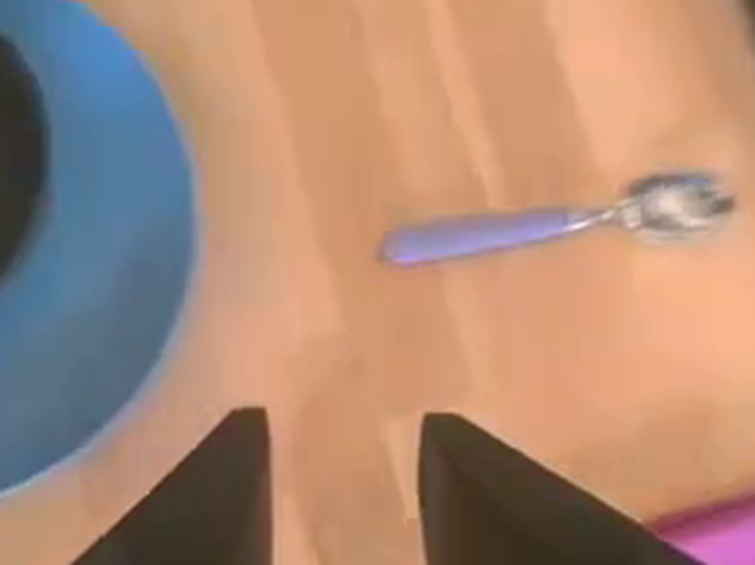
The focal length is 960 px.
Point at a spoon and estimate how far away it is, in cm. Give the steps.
Pixel: (551, 232)
Edge pixels: (388, 235), (732, 198)
Size in the image = sqrt((732 - 388)**2 + (235 - 198)**2) = 346 px
Actual size ~ 16.9 cm
Distance = focal length * actual size / size in the image = 960 * 16.9 / 346 = 46.9 cm
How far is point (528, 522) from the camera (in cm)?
7.8
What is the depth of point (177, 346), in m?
0.448
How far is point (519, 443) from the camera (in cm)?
45.1
